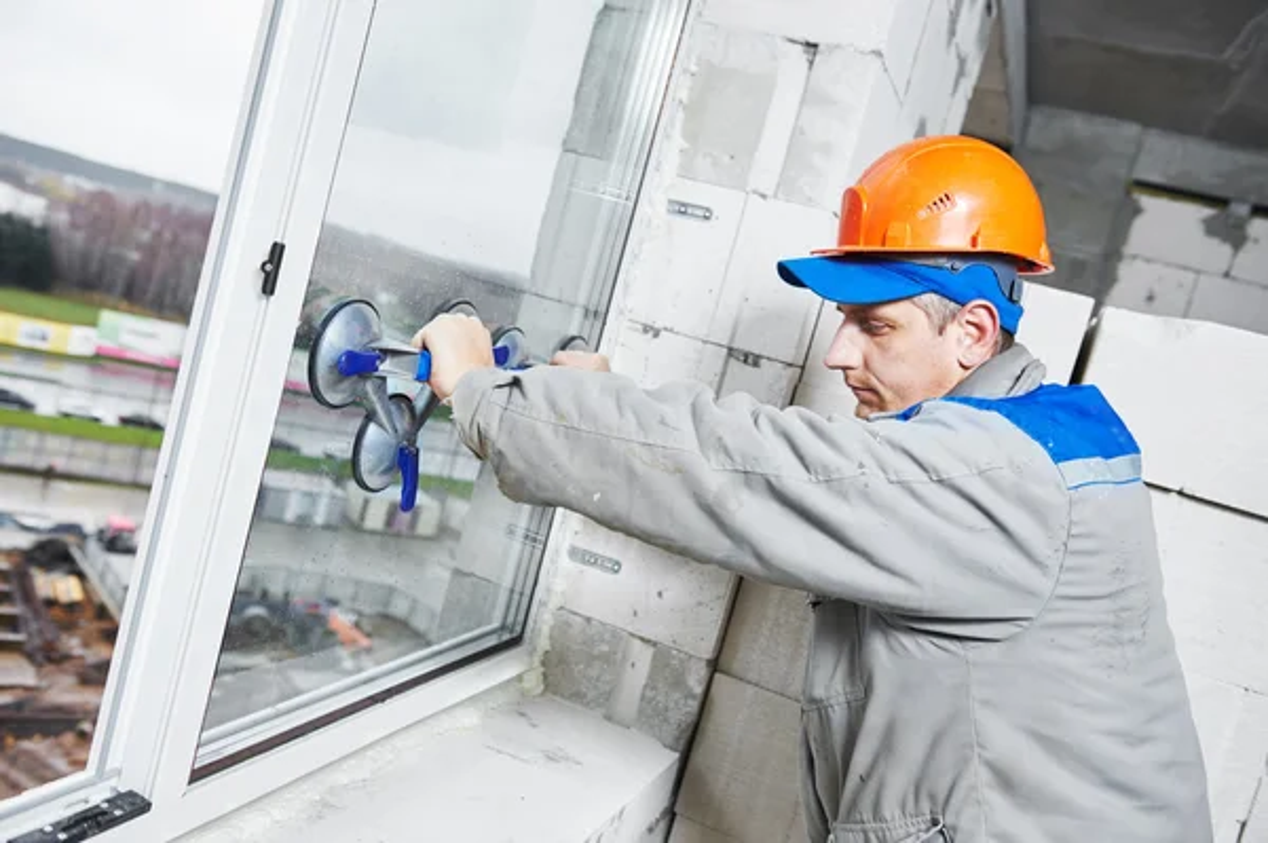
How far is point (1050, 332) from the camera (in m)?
1.688
